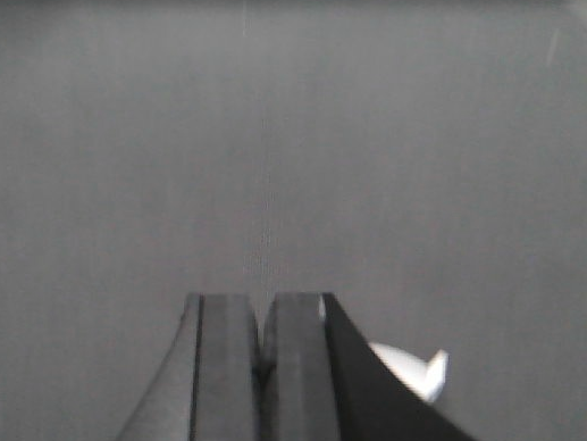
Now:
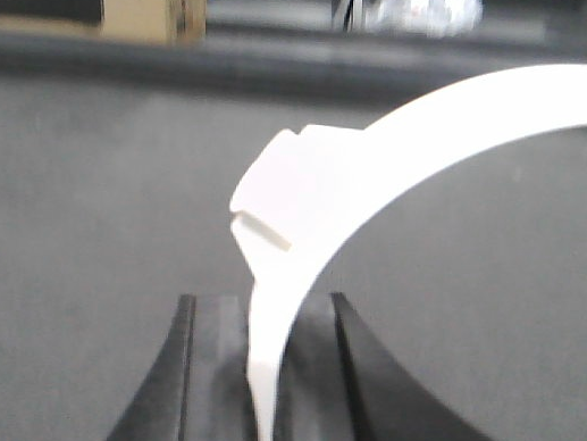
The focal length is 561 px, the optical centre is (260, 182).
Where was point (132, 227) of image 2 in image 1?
[62, 133]
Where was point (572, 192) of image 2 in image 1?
[524, 55]
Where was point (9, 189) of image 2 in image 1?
out of view
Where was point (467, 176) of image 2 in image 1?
[417, 49]
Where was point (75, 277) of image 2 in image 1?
[2, 189]
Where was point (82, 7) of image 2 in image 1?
out of view
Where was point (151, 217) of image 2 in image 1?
[83, 121]
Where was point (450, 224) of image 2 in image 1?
[402, 97]
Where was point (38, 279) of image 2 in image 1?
out of view
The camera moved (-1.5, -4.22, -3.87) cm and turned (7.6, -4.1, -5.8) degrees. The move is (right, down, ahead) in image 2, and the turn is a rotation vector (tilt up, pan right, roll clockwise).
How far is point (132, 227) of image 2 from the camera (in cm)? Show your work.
In image 1: (62, 133)
Lens distortion: small
Corrected for the turn = (62, 133) rotated by (-7.6, 4.1, 5.8) degrees = (109, 190)
Parallax in y = 190 - 227 = -37 px
Pixels from centre = 190 - 182 = 8 px
Depth = (focal length · move down - pixels from centre · move ahead) / parallax = (561 · (-4.22) - 8 · (-3.87)) / (-37) = (-2367.42 - (-30.96)) / (-37) = -2336.46 / (-37) = 63.1 cm
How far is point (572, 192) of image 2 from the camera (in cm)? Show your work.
In image 1: (524, 55)
Lens distortion: small
Corrected for the turn = (524, 55) rotated by (-7.6, 4.1, 5.8) degrees = (578, 158)
Parallax in y = 158 - 192 = -34 px
Pixels from centre = 158 - 182 = -24 px
Depth = (focal length · move down - pixels from centre · move ahead) / parallax = (561 · (-4.22) - (-24) · (-3.87)) / (-34) = (-2367.42 - 92.88) / (-34) = -2460.3 / (-34) = 72.4 cm
